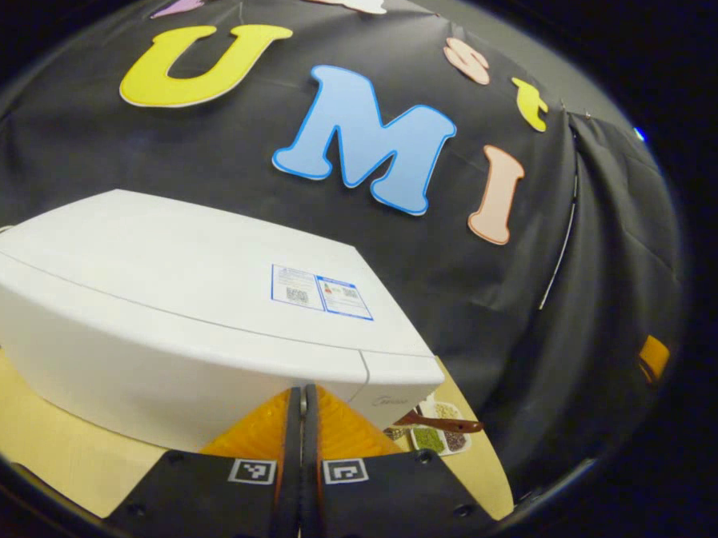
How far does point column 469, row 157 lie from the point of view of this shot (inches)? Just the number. 20.8
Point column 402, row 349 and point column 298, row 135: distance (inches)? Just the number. 18.2
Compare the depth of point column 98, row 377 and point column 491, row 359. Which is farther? point column 491, row 359
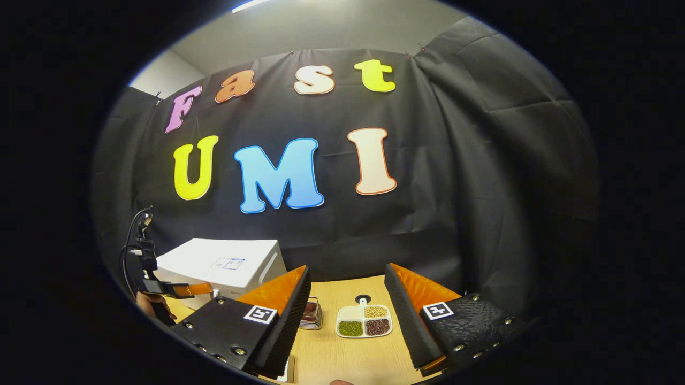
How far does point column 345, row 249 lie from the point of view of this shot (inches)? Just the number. 26.4
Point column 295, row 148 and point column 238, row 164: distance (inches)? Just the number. 10.1
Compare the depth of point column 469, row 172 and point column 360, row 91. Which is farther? point column 360, row 91
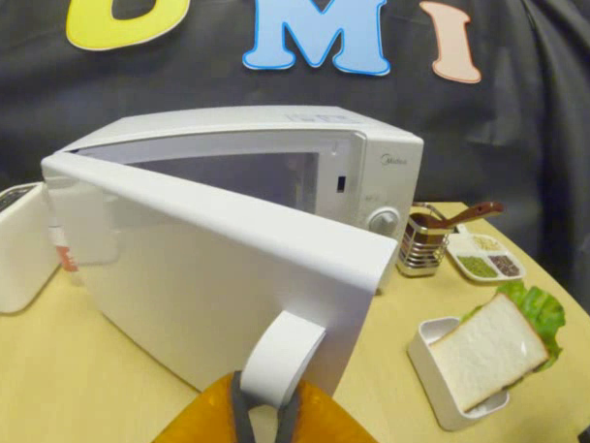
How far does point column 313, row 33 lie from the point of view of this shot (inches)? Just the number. 23.6
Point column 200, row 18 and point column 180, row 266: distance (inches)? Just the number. 25.9
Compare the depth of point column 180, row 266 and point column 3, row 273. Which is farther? point column 3, row 273
